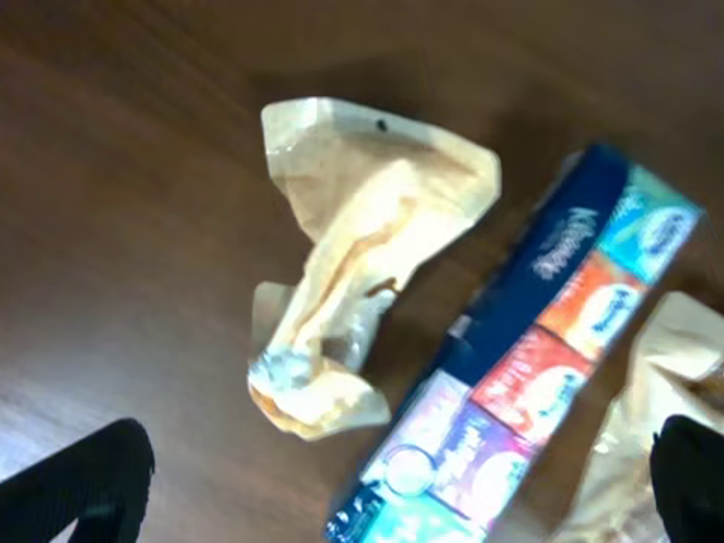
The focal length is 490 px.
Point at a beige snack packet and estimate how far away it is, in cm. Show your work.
Position in the image: (388, 183)
Endpoints: (365, 424), (383, 111)
Apparent size = sqrt((383 - 365)^2 + (424 - 111)^2) = 314 px
Actual size ≈ 17.6 cm
Distance = focal length * actual size / apparent size = 490 * 17.6 / 314 = 27.5 cm
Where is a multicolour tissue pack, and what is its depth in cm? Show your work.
Position in the image: (534, 331)
Endpoints: (451, 330), (567, 408)
Apparent size = sqrt((567 - 451)^2 + (408 - 330)^2) = 140 px
Actual size ≈ 7.6 cm
Distance = focal length * actual size / apparent size = 490 * 7.6 / 140 = 26.6 cm
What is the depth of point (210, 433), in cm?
30.9
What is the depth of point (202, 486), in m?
0.308
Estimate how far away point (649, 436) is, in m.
0.286
